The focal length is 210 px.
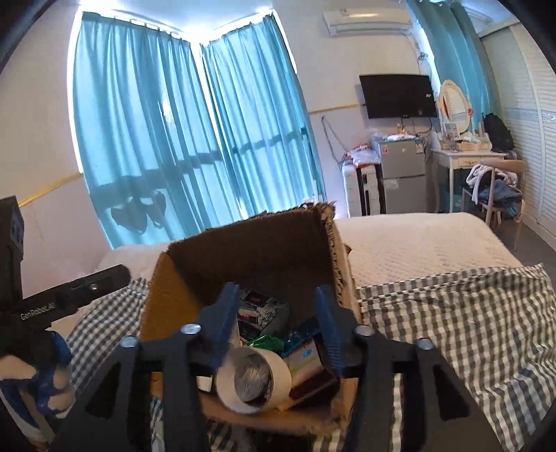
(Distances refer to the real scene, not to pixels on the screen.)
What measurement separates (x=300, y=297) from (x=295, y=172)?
78.13 inches

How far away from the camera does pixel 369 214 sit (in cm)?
165.4

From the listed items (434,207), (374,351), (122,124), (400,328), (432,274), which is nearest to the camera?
(374,351)

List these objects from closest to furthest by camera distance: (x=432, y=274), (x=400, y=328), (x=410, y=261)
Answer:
(x=400, y=328)
(x=432, y=274)
(x=410, y=261)

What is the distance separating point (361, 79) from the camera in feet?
4.72

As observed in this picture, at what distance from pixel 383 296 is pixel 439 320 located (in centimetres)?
10.0

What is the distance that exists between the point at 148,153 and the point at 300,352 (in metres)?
1.42

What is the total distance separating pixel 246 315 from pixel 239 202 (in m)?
2.14

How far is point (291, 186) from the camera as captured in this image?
7.397 feet

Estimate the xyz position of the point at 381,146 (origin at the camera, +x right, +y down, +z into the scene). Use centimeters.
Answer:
(78.9, -66.5, 142.8)

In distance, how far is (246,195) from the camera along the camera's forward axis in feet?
7.79

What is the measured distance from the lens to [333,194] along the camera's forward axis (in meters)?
2.10

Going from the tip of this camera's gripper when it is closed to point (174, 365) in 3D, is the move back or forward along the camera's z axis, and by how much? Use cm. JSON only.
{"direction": "back", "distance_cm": 7.1}

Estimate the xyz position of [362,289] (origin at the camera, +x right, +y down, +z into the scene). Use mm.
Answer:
(135, 91, 321)

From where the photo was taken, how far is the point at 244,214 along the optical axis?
2.44 metres

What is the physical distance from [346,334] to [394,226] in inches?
18.01

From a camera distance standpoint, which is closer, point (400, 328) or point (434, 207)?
point (400, 328)

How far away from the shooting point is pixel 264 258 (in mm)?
331

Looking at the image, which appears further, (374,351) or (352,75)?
(352,75)

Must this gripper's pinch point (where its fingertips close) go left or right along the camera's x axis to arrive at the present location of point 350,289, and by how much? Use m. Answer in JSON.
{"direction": "right", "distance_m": 0.062}

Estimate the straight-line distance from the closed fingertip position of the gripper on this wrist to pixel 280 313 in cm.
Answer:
19.6

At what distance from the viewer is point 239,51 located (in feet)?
5.42

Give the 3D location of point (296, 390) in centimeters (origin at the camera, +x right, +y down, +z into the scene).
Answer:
(1.8, 16.1, 17.5)

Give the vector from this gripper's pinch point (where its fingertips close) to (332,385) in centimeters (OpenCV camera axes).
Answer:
(5.3, 11.8, 4.3)

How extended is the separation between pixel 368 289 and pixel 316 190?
1.96m

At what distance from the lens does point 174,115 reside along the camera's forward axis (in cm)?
137.4
